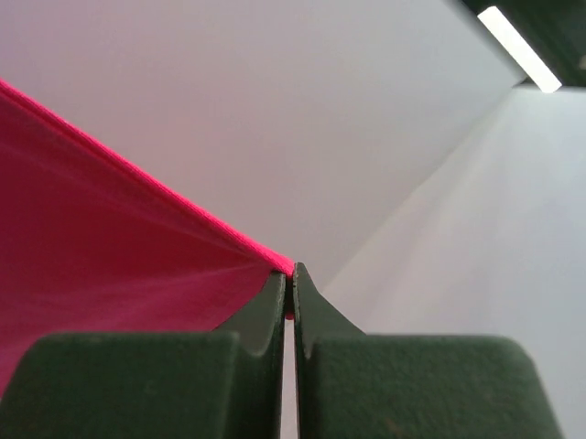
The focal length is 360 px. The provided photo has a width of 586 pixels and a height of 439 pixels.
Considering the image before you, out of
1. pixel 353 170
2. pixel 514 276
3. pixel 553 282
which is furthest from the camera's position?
pixel 353 170

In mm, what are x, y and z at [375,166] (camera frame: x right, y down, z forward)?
(166, -114, 724)

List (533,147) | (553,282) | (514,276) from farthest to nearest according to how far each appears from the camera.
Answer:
(533,147) > (514,276) > (553,282)

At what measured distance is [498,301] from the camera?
475mm

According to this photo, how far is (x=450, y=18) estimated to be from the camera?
660 mm

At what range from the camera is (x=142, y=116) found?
2.032 ft

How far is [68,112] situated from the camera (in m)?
0.600

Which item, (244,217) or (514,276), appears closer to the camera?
(514,276)

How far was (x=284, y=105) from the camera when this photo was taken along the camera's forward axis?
2.153 ft

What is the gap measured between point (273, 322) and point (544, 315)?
464 millimetres

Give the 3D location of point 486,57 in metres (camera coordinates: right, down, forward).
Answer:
(0.376, -0.324, 0.692)

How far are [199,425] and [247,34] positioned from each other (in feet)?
2.211

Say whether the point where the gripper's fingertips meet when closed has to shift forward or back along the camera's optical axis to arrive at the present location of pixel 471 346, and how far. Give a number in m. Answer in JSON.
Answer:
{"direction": "back", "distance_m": 0.116}

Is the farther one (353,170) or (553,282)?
(353,170)

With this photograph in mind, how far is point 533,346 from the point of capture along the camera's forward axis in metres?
0.412

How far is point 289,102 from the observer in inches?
25.83

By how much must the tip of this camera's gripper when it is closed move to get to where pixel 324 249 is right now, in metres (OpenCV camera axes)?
(0.067, 0.035, 0.613)

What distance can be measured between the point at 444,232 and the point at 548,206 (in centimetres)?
15.6

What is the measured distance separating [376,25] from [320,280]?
509 mm

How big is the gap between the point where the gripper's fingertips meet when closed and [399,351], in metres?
0.117

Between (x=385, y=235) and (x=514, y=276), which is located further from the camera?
(x=385, y=235)

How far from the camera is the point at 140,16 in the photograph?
56.8 cm

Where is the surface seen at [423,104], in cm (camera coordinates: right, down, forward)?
(25.5, -23.3, 70.0)

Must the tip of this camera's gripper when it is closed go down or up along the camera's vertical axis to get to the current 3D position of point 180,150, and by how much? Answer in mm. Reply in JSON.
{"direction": "up", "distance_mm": 151}

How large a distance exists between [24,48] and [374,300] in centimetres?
70.3

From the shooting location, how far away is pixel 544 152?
0.575 metres

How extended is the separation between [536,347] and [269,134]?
1.693 feet
